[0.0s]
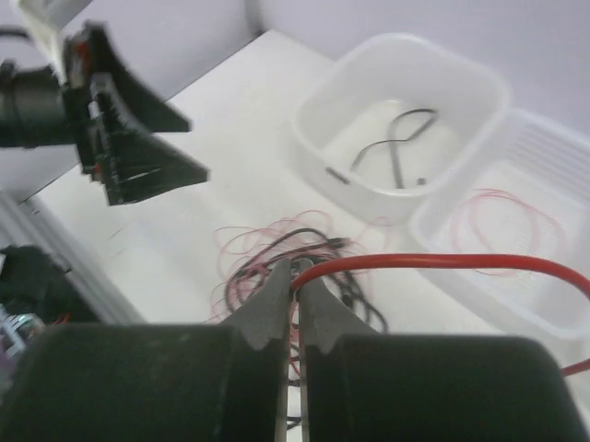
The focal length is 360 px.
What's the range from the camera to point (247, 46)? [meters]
0.928

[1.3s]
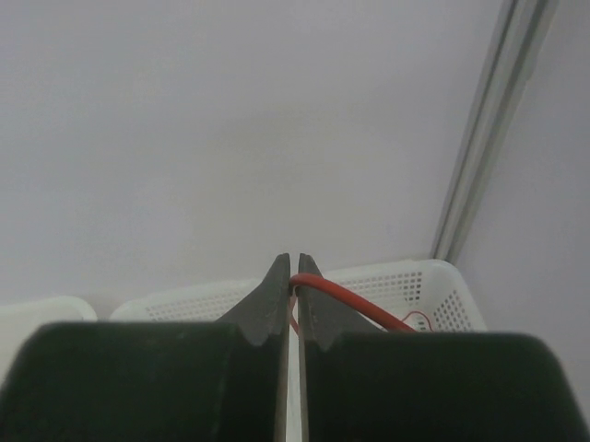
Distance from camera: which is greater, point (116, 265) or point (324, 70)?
point (116, 265)

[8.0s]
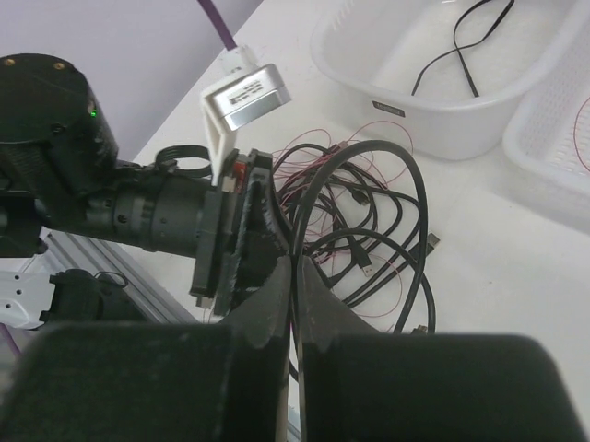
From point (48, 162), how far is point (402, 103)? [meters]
0.347

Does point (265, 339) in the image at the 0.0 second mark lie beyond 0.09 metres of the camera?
no

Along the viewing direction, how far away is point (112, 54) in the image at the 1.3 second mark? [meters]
0.305

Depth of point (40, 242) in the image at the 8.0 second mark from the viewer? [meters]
0.244

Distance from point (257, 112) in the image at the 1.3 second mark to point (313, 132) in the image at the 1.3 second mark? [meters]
0.065

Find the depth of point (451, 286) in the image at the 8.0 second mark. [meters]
0.433

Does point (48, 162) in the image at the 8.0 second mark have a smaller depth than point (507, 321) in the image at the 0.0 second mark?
yes

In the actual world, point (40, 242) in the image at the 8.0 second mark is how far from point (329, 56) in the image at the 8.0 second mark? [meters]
0.402

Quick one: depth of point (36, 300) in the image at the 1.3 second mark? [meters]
0.548

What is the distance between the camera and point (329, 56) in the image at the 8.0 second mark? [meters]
0.481

